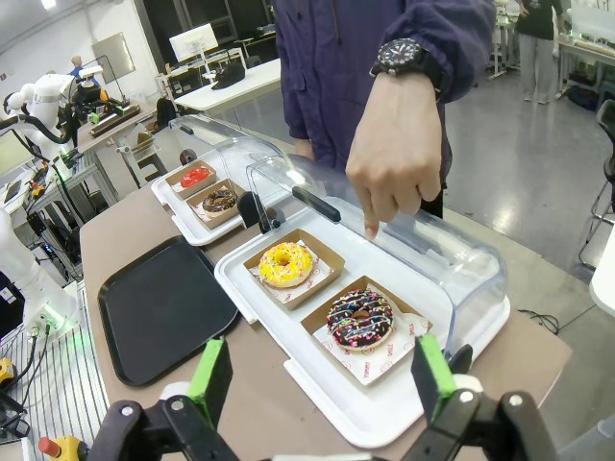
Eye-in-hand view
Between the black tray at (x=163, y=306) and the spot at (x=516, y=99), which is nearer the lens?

the black tray at (x=163, y=306)

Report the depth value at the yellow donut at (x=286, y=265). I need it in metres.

about 0.604 metres

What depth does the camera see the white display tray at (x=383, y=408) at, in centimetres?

about 39.2 centimetres

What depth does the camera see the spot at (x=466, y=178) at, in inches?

about 77.4 inches

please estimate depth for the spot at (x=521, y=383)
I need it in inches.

about 14.2 inches

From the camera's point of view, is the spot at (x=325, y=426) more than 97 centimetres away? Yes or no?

no

